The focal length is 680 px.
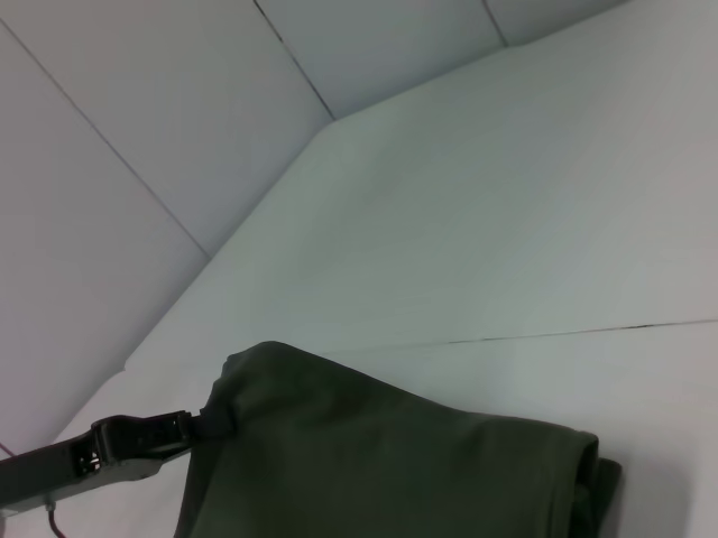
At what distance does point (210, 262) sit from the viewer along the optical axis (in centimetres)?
101.9

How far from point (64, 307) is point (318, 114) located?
547 millimetres

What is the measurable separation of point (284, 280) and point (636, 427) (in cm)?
50.3

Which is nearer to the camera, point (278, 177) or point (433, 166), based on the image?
point (433, 166)

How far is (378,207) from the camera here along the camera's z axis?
0.803 meters

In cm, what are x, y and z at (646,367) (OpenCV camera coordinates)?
(16.1, 5.5, 39.3)

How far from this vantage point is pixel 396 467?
0.431 meters

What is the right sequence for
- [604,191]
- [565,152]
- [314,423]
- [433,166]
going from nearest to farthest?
[314,423] < [604,191] < [565,152] < [433,166]

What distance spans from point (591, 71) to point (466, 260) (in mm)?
294

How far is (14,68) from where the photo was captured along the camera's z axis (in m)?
0.859

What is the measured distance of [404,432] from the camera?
0.451 meters

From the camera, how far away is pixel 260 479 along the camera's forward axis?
0.474 metres

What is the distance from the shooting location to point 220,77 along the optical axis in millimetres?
1071

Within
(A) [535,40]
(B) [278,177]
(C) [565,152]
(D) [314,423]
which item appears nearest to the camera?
(D) [314,423]

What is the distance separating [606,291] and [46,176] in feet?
2.379

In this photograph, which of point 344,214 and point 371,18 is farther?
point 371,18

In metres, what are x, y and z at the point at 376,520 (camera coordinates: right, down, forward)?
(0.006, 0.150, 0.411)

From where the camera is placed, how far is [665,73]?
641 mm

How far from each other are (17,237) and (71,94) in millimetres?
204

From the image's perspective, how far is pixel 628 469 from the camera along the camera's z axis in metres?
0.349

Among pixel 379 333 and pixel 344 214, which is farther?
pixel 344 214

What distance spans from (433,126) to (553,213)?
36.3 centimetres

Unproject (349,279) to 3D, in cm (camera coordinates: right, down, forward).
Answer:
(-1.7, 0.8, 70.3)
